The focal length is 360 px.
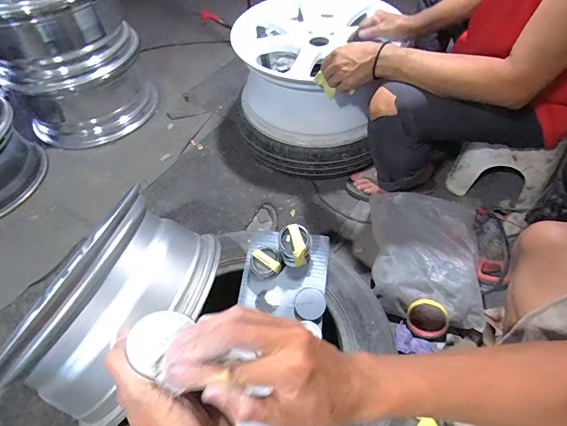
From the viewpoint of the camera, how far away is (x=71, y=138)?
128.5 cm

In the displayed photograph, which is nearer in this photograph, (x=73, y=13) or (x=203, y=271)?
(x=203, y=271)

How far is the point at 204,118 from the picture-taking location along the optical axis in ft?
4.26

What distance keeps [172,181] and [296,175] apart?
1.285 feet

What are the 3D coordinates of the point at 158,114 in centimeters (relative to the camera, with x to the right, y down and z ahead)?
(-45.8, -36.0, 132.1)

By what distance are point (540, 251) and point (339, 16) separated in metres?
0.85

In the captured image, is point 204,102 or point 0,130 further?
point 204,102

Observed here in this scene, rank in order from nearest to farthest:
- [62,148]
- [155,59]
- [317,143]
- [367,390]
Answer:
[367,390]
[317,143]
[62,148]
[155,59]

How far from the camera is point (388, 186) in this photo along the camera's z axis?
93.5 centimetres

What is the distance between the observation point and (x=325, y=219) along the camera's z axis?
1.02 m

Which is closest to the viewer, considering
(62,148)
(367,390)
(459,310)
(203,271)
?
(367,390)

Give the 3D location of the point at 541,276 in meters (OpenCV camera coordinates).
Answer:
(0.351, 0.087, 0.489)

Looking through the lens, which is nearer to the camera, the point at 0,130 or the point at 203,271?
the point at 203,271

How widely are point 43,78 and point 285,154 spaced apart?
805mm

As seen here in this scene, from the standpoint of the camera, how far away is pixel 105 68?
1222mm

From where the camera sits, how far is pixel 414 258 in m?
0.83

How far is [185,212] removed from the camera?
1046 mm

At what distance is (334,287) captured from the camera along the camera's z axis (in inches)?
28.31

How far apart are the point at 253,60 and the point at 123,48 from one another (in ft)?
1.94

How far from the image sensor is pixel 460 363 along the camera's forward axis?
32.5 cm

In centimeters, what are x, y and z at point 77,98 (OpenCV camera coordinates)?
(-70.1, -39.1, 122.4)

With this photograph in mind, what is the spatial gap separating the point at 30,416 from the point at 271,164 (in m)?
0.82

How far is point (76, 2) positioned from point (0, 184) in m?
0.60
